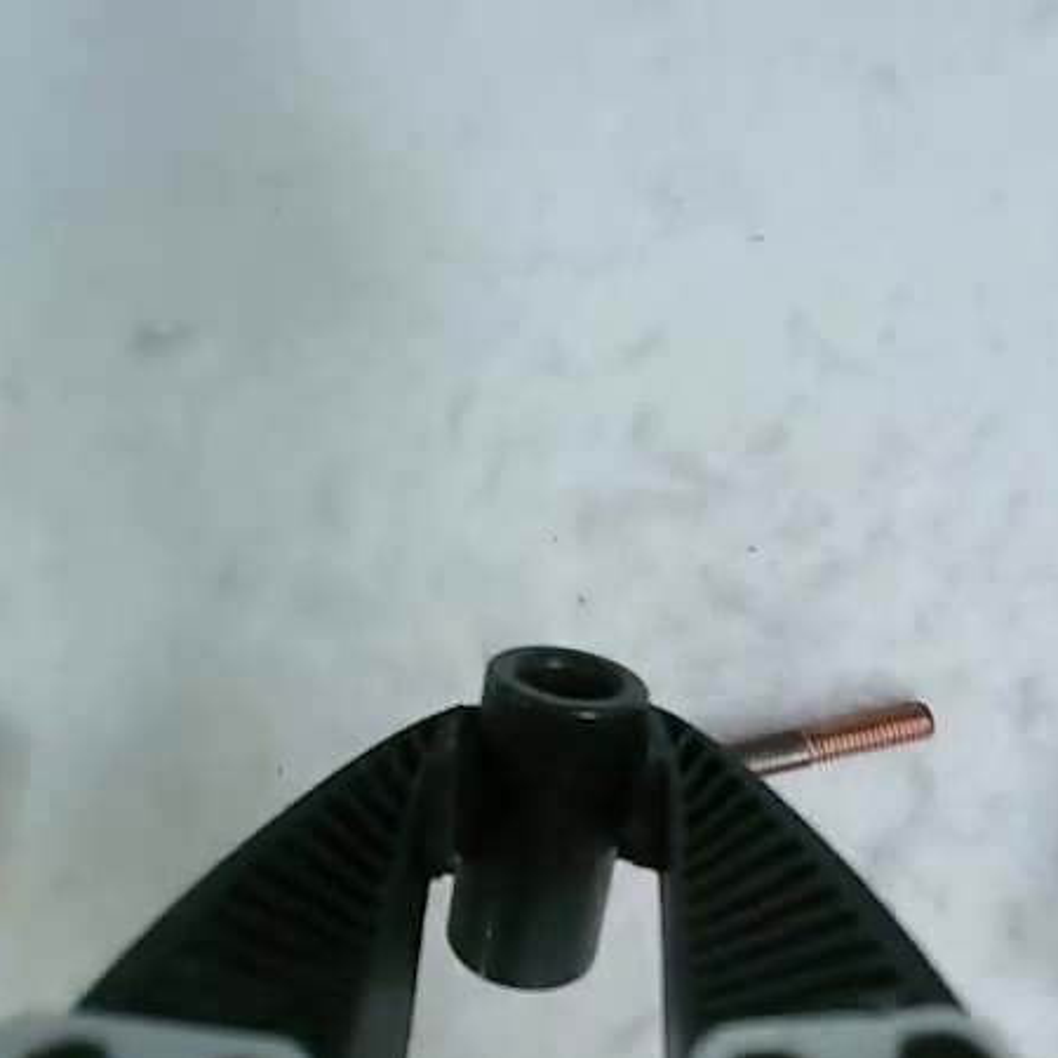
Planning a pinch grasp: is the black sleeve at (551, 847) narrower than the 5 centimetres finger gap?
yes
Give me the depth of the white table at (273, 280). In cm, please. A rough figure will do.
25
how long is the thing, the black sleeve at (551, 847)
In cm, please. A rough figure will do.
4
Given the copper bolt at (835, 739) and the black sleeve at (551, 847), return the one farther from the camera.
copper bolt
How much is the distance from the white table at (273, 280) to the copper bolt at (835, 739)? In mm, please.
167
